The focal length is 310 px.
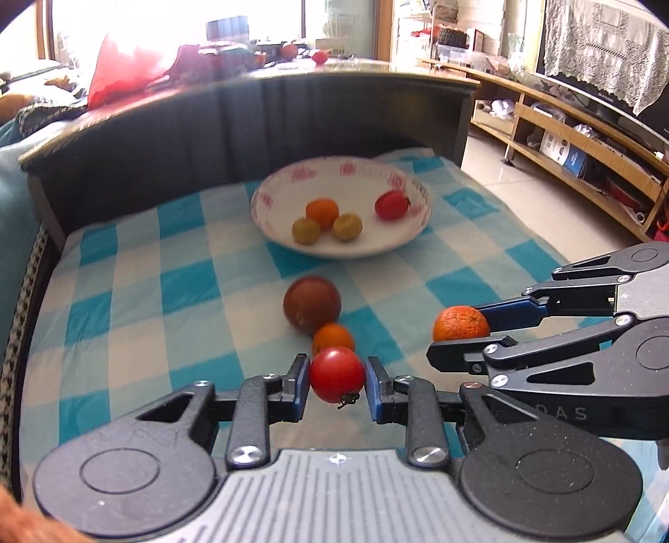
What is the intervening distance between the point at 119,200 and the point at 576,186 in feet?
4.333

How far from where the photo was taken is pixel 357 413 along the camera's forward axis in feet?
0.625

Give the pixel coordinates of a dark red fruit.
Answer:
[312, 303]

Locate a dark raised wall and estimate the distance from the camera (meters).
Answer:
(174,138), 0.284 meters

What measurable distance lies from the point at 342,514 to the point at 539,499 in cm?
3.9

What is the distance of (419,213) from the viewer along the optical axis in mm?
298

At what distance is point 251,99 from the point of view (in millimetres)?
288

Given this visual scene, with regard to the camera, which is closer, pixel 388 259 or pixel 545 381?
pixel 545 381

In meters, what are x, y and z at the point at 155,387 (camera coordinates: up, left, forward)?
(-0.072, 0.132, 0.192)

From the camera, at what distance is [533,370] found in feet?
0.347

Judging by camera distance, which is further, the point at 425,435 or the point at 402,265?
the point at 402,265

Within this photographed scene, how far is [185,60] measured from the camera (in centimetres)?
27.3

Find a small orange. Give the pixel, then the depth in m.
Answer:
(333, 336), 0.201 m

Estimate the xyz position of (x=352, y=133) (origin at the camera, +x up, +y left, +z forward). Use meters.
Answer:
(0.208, -0.021, 0.377)

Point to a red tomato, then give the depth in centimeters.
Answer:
(337, 374), 13.4 centimeters

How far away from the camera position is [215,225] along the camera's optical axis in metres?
0.319

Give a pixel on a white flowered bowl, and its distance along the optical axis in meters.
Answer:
(411, 235), 0.264 meters

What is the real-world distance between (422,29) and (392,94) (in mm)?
1966

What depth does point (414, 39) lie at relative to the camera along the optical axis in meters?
1.610

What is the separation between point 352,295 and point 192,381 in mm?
144

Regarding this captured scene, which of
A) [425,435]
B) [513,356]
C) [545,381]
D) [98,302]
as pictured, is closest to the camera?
[425,435]

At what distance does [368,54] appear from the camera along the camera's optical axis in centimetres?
223.8
